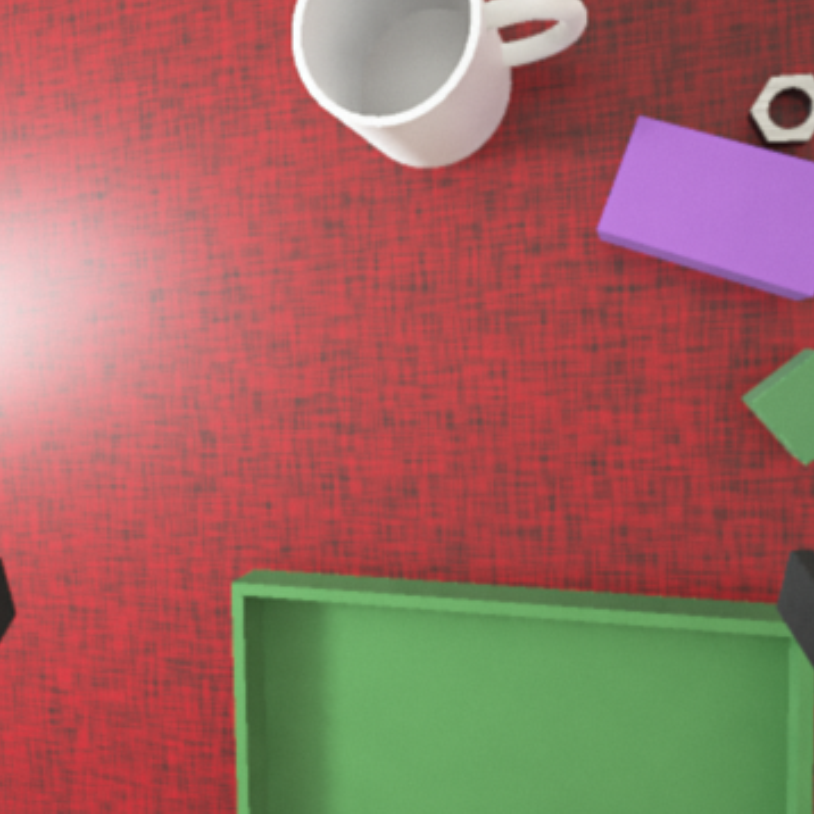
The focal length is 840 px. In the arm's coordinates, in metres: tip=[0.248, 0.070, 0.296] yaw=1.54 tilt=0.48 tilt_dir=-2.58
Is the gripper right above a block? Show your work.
Block: pixel (728, 208)
Where the gripper would land: (588, 390)
Gap right in the picture ≈ 0.055 m
Gap up in the picture ≈ 0.075 m
Picture right, in the arm's axes = (cos(yaw), sin(yaw)) = (cos(1.54), sin(1.54)) = (0.031, 1.000)
Picture up, in the arm's axes = (-sin(yaw), cos(yaw)) = (-1.000, 0.031)
Move = gap right × picture right + gap up × picture up = 0.055 × (0.031, 1.000) + 0.075 × (-1.000, 0.031) = (-0.073, 0.057) m
Goal = tip + move = (0.248, 0.070) + (-0.073, 0.057) = (0.175, 0.127) m
Length of the move = √((-0.073)² + 0.057²) = 0.093 m
Lined up (within 0.02 m)? 0.093 ≥ 0.02, so no
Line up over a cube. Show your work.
Cube: pixel (808, 405)
Where the gripper would land: (588, 390)
Gap right in the picture ≈ 0.085 m
Gap up in the picture ≈ -0.003 m
Picture right, in the arm's axes = (cos(yaw), sin(yaw)) = (cos(1.54), sin(1.54)) = (0.031, 1.000)
Picture up, in the arm's axes = (-sin(yaw), cos(yaw)) = (-1.000, 0.031)
Move = gap right × picture right + gap up × picture up = 0.085 × (0.031, 1.000) + (-0.003) × (-1.000, 0.031) = (0.006, 0.085) m
Goal = tip + move = (0.248, 0.070) + (0.006, 0.085) = (0.254, 0.155) m
Length of the move = √(0.006² + 0.085²) = 0.085 m
Already lined up (within 0.02 m)? 0.085 ≥ 0.02, so no
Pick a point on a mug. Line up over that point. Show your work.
Mug: pixel (417, 57)
Where the gripper would land: (588, 390)
Gap right in the picture ≈ -0.079 m
Gap up in the picture ≈ 0.156 m
Picture right, in the arm's axes = (cos(yaw), sin(yaw)) = (cos(1.54), sin(1.54)) = (0.031, 1.000)
Picture up, in the arm's axes = (-sin(yaw), cos(yaw)) = (-1.000, 0.031)
Move = gap right × picture right + gap up × picture up = -0.079 × (0.031, 1.000) + 0.156 × (-1.000, 0.031) = (-0.158, -0.074) m
Goal = tip + move = (0.248, 0.070) + (-0.158, -0.074) = (0.090, -0.004) m
Length of the move = √((-0.158)² + (-0.074)²) = 0.174 m
Already lined up (within 0.02 m)? 0.174 ≥ 0.02, so no
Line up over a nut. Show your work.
Nut: pixel (794, 89)
Where the gripper would land: (588, 390)
Gap right in the picture ≈ 0.081 m
Gap up in the picture ≈ 0.125 m
Picture right, in the arm's axes = (cos(yaw), sin(yaw)) = (cos(1.54), sin(1.54)) = (0.031, 1.000)
Picture up, in the arm's axes = (-sin(yaw), cos(yaw)) = (-1.000, 0.031)
Move = gap right × picture right + gap up × picture up = 0.081 × (0.031, 1.000) + 0.125 × (-1.000, 0.031) = (-0.122, 0.085) m
Goal = tip + move = (0.248, 0.070) + (-0.122, 0.085) = (0.126, 0.155) m
Length of the move = √((-0.122)² + 0.085²) = 0.149 m
Already lined up (within 0.02 m)? 0.149 ≥ 0.02, so no
